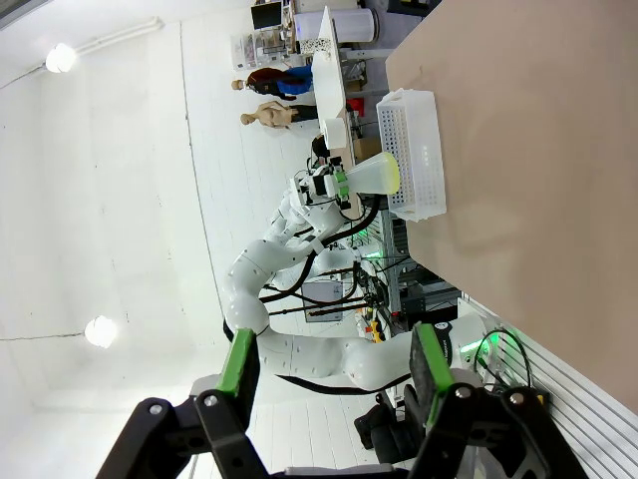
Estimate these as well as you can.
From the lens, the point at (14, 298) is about 3.23 m away.
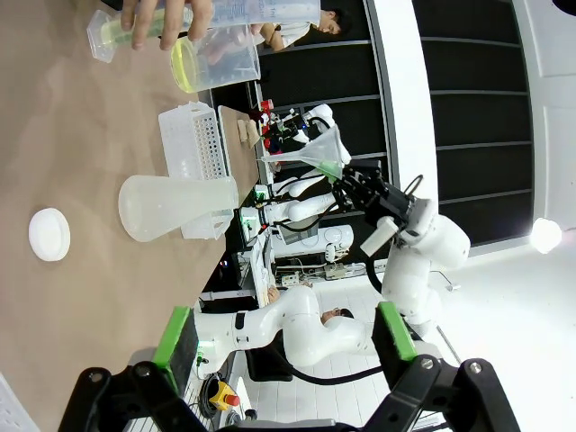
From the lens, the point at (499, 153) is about 4.36 m away.
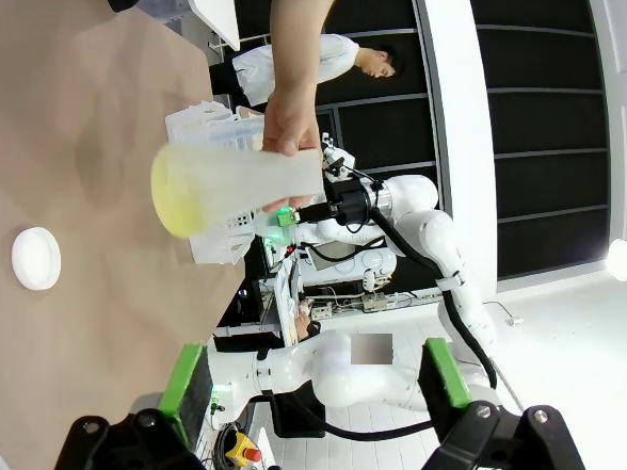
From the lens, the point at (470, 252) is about 4.59 m away.
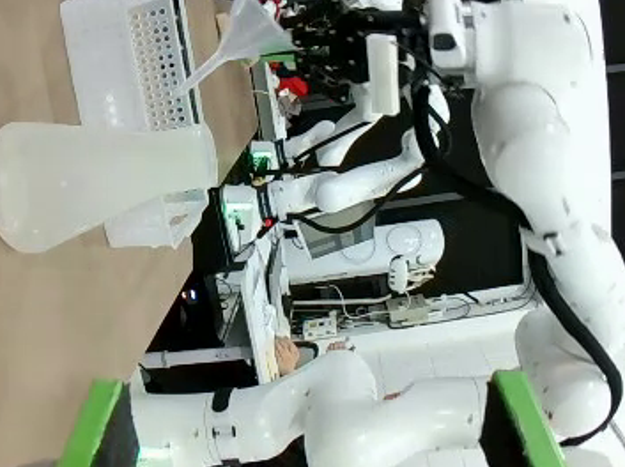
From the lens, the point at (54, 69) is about 0.57 m away.
